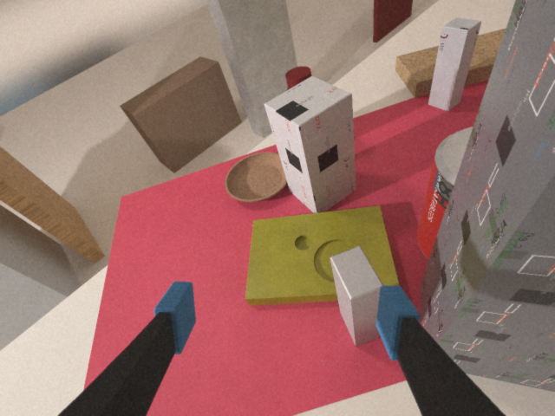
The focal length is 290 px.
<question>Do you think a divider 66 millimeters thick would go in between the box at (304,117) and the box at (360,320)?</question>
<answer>Yep.</answer>
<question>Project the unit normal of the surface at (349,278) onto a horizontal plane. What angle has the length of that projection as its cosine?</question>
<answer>90°.</answer>
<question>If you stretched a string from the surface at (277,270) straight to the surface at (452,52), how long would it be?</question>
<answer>326 millimeters.</answer>
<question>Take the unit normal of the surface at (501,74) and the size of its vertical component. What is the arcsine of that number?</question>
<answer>0°.</answer>
